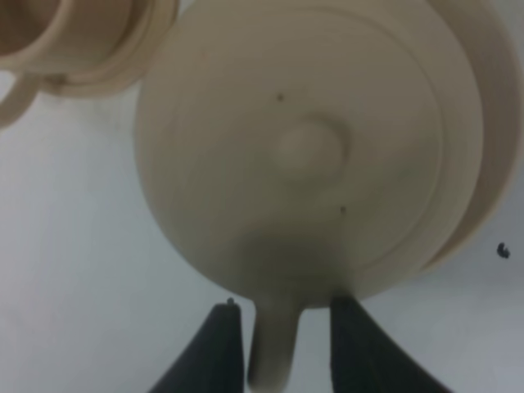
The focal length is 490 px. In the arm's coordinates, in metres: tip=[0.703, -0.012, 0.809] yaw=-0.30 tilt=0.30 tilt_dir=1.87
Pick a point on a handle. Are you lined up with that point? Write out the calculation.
Handle: at (19, 98)
Going straight down, the gripper lands at: (280, 326)
Error right in the image: about -0.089 m
Error up in the image: about 0.057 m
Image right, in the arm's axes = (cos(yaw), sin(yaw)) = (cos(-0.30), sin(-0.30)) = (0.955, -0.296)
Image up, in the arm's axes = (-sin(yaw), cos(yaw)) = (0.296, 0.955)
Move = error right * image right + error up * image up = -0.089 * (0.955, -0.296) + 0.057 * (0.296, 0.955) = (-0.068, 0.081) m
Goal = tip + move = (0.703, -0.012) + (-0.068, 0.081) = (0.635, 0.069) m
Distance to move = sqrt((-0.068)^2 + 0.081^2) = 0.106 m
Lined up (within 0.02 m)? 0.106 >= 0.02, so no
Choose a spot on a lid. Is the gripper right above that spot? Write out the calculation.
Lid: at (309, 128)
Going straight down, the gripper lands at: (280, 326)
Error right in the image: about 0.006 m
Error up in the image: about 0.048 m
Image right, in the arm's axes = (cos(yaw), sin(yaw)) = (cos(-0.30), sin(-0.30)) = (0.955, -0.296)
Image up, in the arm's axes = (-sin(yaw), cos(yaw)) = (0.296, 0.955)
Move = error right * image right + error up * image up = 0.006 * (0.955, -0.296) + 0.048 * (0.296, 0.955) = (0.020, 0.044) m
Goal = tip + move = (0.703, -0.012) + (0.020, 0.044) = (0.723, 0.032) m
Distance to move = sqrt(0.020^2 + 0.044^2) = 0.048 m
Lined up (within 0.02 m)? 0.048 >= 0.02, so no
